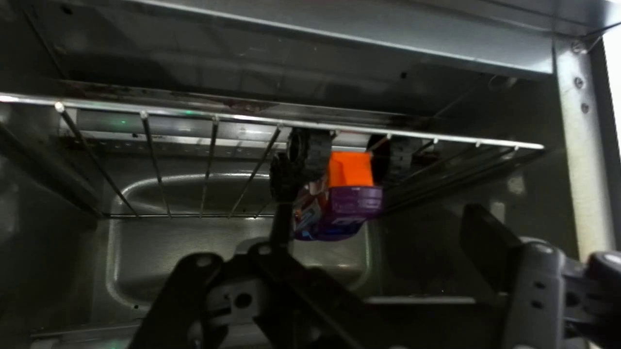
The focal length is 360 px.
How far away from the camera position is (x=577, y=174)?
18.3 centimetres

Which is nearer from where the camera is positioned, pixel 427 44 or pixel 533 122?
pixel 427 44

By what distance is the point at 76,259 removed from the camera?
8.98 inches

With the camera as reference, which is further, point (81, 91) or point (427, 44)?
point (81, 91)

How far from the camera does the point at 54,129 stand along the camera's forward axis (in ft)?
0.59

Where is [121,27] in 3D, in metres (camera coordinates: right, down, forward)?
(-0.091, -0.071, 0.170)

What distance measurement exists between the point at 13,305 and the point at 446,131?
27.0 cm

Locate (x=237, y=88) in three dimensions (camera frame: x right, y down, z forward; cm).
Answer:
(-4.8, -5.6, 22.7)

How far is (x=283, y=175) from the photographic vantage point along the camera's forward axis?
0.17 metres

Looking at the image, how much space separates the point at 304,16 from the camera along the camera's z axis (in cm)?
14.3

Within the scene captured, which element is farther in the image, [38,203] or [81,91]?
[81,91]

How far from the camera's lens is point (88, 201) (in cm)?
23.9

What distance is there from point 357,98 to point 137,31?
13.9 centimetres

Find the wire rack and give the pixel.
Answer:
[242,118]

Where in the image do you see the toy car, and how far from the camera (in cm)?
[354,200], 14.9 cm

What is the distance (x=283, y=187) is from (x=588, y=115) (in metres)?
0.17

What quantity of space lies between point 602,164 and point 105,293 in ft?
1.12

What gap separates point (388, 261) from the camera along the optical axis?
0.35 metres

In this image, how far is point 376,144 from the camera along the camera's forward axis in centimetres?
16.2
